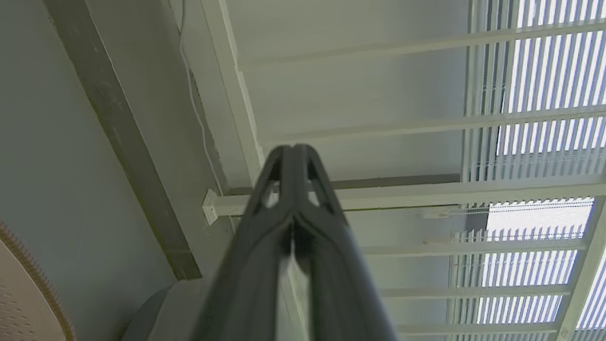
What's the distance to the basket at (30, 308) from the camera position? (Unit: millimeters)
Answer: 443
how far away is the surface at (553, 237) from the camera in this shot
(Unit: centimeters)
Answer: 114.8
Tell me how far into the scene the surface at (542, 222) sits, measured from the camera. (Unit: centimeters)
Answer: 112.3
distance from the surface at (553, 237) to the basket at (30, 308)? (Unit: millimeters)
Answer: 1245
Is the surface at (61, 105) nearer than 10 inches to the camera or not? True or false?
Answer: false
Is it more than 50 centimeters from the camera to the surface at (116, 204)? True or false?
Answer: true
